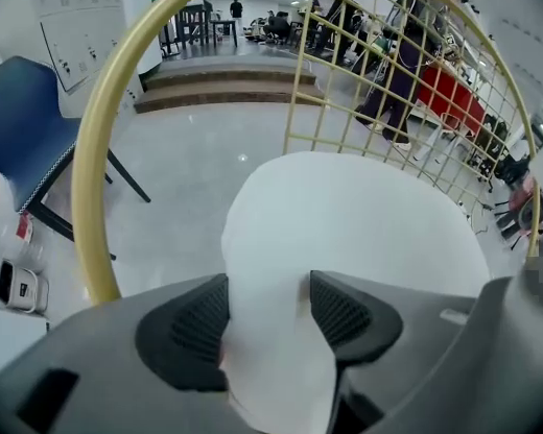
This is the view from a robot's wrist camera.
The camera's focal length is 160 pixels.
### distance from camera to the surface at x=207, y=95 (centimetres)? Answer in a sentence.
The distance between the lens and the surface at x=207, y=95 is 101.7 cm.

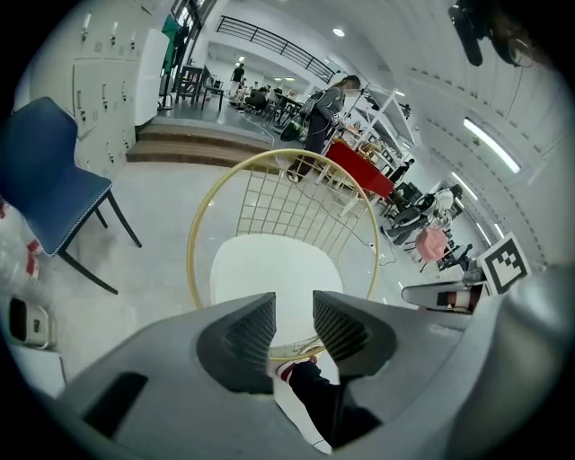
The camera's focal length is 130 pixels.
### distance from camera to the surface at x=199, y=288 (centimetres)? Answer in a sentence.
The distance between the lens and the surface at x=199, y=288 is 60.6 cm.

